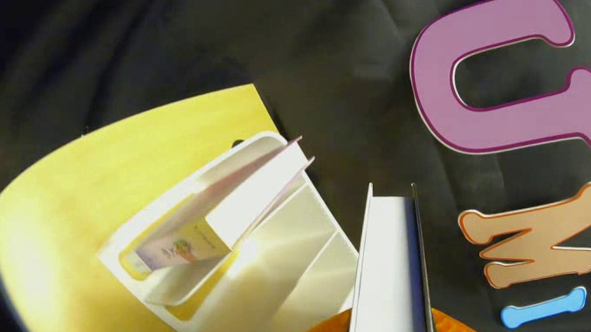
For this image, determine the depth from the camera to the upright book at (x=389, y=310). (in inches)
4.0 inches or so.

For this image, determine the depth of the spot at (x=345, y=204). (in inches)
23.2 inches or so.

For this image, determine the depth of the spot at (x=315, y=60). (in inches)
18.3 inches or so.

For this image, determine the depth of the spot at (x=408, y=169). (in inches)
18.4 inches or so.

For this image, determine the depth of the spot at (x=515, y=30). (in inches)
10.5 inches or so.

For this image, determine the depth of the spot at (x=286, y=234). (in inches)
15.6 inches or so.

